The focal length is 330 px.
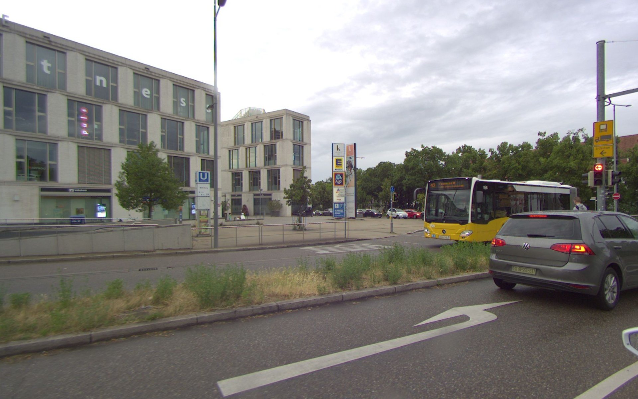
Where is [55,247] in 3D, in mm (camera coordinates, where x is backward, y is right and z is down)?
(-11439, -9301, 1545)

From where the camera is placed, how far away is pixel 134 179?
2413 centimetres

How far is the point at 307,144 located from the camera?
56295mm

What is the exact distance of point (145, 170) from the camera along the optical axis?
79.1 ft

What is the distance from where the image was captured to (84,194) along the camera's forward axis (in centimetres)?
3737

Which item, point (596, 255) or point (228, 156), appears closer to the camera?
point (596, 255)

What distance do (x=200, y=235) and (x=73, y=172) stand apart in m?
20.1

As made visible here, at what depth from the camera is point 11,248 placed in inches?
429

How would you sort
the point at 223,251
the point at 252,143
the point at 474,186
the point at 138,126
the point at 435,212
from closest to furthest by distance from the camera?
the point at 223,251, the point at 474,186, the point at 435,212, the point at 138,126, the point at 252,143

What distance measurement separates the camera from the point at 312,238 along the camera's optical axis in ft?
54.1

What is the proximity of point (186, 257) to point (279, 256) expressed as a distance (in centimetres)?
308

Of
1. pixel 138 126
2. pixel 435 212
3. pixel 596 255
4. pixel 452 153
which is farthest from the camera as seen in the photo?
pixel 452 153

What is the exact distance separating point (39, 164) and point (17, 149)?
8.70 ft

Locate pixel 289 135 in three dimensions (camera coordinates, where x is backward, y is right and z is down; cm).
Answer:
(-5278, -512, -1034)

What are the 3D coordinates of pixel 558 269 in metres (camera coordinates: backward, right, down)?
(-4.74, 3.44, 0.94)

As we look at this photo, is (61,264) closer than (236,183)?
Yes

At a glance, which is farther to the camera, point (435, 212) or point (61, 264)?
point (435, 212)

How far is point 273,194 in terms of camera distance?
174 feet

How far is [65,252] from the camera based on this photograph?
11.2 m

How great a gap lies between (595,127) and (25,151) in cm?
3842

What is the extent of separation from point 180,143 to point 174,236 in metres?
28.6

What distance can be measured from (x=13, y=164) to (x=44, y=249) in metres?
22.2

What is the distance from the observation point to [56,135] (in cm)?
2875
